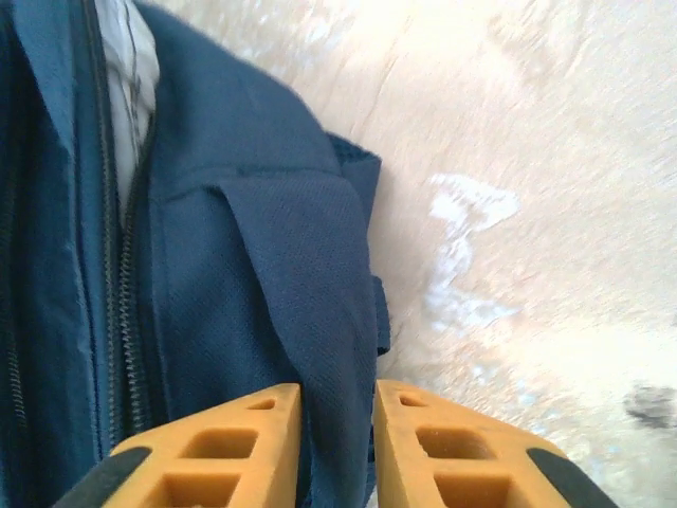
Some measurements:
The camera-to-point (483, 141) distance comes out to 15.4 centimetres.
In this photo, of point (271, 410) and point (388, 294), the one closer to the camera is point (271, 410).
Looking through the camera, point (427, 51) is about 16.8 centimetres away.
